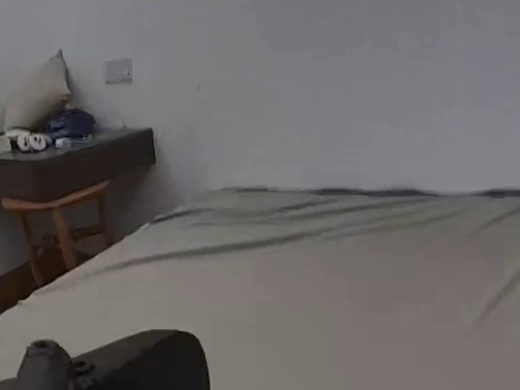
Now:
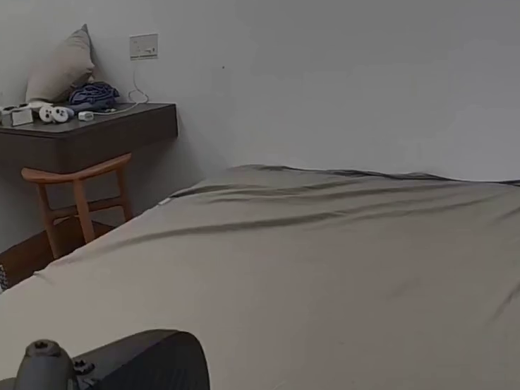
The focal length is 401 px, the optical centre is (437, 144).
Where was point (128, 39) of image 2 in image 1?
[103, 64]
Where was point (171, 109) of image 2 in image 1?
[148, 134]
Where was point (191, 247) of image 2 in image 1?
[173, 271]
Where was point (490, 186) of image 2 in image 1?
[469, 197]
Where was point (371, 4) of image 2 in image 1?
[342, 21]
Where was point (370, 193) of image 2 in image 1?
[350, 209]
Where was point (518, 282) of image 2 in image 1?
[500, 290]
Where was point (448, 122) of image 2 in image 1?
[424, 135]
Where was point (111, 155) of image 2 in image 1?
[90, 182]
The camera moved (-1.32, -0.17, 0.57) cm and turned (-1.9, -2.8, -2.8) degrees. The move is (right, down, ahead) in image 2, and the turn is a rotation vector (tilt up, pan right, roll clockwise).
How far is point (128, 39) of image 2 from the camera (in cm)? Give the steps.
Same point in image 1: (103, 64)
Lens distortion: too large to triangulate
Estimated depth ≈ 139.1 cm
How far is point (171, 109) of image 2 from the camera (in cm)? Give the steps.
Same point in image 1: (148, 134)
Lens distortion: too large to triangulate
Estimated depth ≈ 141.3 cm
